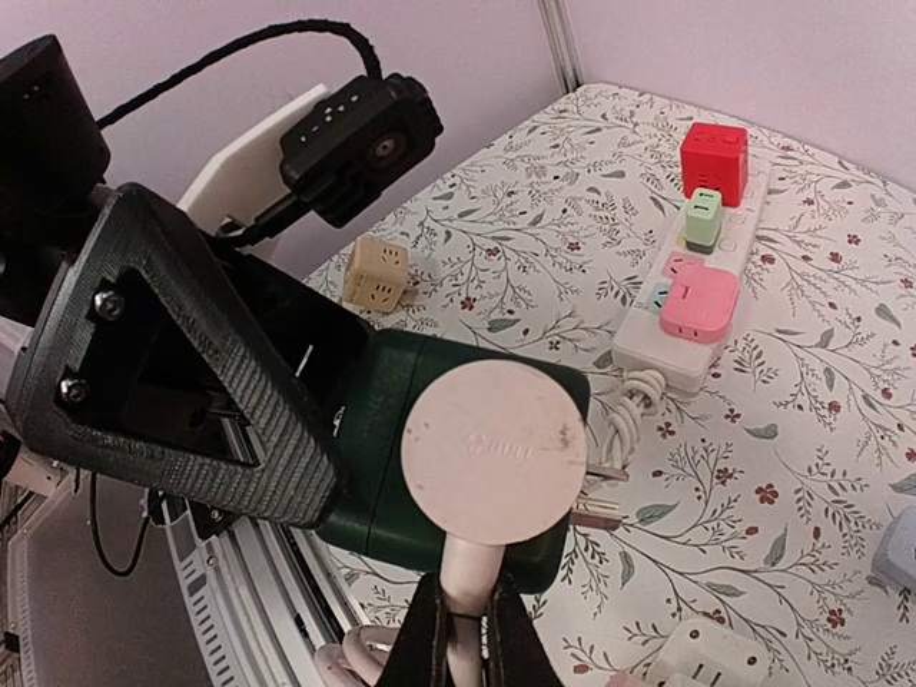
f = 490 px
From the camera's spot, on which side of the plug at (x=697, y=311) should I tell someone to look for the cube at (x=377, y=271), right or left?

left

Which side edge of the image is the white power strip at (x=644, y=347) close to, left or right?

right

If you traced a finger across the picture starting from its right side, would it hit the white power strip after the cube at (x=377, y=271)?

no

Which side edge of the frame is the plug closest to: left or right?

right

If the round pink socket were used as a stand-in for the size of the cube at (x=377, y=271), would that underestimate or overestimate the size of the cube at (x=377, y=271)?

underestimate

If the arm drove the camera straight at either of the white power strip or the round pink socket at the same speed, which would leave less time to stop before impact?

the round pink socket

